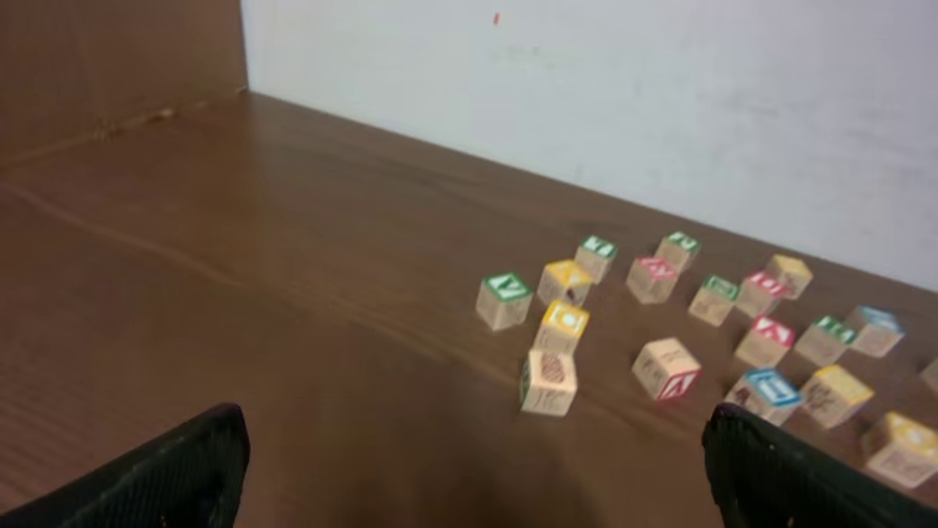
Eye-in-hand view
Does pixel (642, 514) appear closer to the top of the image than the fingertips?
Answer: No.
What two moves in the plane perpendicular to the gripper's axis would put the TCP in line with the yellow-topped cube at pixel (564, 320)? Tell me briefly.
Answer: It's 6.9 cm right and 11.9 cm down.
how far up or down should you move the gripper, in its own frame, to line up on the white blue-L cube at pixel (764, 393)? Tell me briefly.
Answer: Go 15.0 cm down.
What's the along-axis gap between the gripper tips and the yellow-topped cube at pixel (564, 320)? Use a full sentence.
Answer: To be level with the yellow-topped cube at pixel (564, 320), the gripper must still advance 22.8 cm.
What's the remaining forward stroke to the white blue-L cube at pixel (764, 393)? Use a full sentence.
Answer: The forward offset of the white blue-L cube at pixel (764, 393) from the gripper's fingertips along the gripper's pointing direction is 18.2 cm.
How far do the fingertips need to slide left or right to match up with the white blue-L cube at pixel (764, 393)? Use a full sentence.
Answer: Compared with the fingertips, the white blue-L cube at pixel (764, 393) sits off to the side by 20.1 cm right.
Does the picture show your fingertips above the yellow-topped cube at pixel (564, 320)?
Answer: No.
